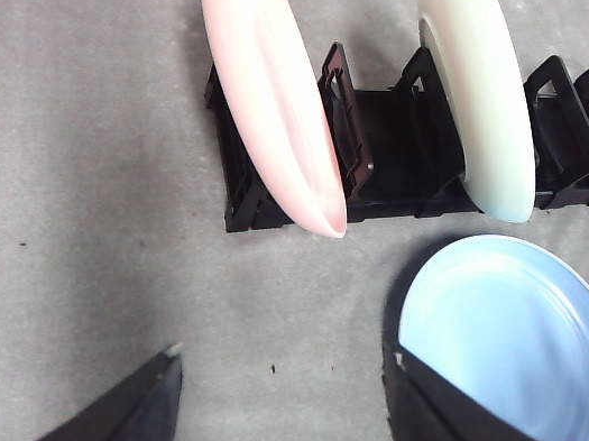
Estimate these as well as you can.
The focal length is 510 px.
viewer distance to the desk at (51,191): 34 centimetres
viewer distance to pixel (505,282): 43 centimetres
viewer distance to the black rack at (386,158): 43 centimetres
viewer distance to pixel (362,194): 40 centimetres
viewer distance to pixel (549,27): 58 centimetres
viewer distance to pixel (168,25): 43 centimetres
